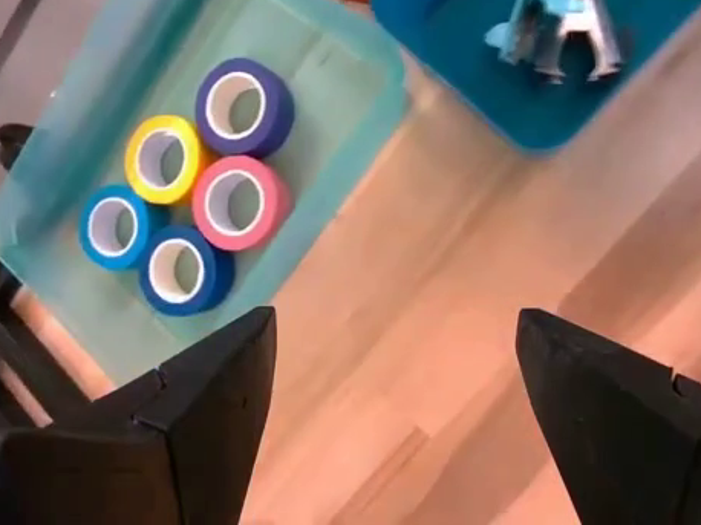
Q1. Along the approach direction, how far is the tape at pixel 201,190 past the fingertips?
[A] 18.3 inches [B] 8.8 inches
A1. B

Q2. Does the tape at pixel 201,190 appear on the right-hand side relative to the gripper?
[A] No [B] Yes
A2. A

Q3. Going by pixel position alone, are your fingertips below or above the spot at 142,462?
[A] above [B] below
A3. A

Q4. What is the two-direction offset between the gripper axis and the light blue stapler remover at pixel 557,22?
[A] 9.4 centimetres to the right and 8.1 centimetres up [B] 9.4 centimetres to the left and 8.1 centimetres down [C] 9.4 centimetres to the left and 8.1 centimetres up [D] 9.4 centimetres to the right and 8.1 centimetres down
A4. A

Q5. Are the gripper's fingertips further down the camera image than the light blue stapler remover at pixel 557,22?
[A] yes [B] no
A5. A

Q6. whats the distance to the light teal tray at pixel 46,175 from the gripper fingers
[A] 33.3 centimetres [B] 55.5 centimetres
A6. A

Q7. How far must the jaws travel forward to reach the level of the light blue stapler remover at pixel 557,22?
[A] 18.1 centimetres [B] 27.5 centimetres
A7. A

